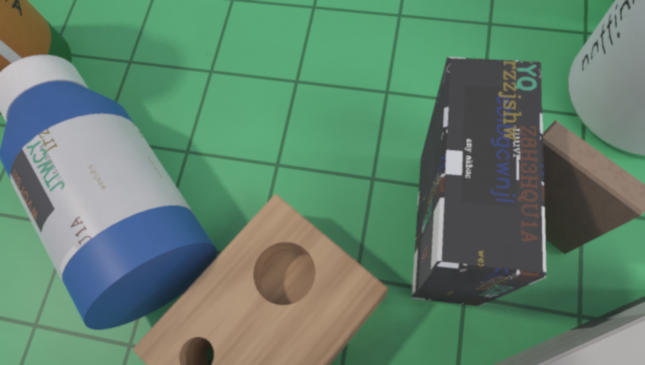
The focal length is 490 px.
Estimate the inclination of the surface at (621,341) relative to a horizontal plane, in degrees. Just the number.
0
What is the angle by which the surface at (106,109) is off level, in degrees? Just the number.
59
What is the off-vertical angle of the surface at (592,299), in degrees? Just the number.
90
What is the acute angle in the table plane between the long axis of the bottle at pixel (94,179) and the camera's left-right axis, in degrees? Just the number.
54
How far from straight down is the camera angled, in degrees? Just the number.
20
